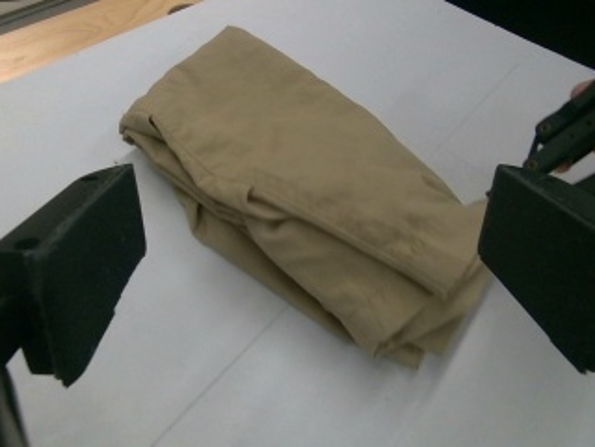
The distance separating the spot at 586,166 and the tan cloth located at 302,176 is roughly 28.5 centimeters.
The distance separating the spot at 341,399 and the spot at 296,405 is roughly 2.5 centimeters.
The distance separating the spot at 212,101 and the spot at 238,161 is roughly 6.9 centimeters.
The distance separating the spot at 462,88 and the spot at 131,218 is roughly 39.6 centimeters.
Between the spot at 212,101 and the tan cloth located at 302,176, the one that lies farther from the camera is the spot at 212,101.
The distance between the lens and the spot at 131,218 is 9.1 centimeters.
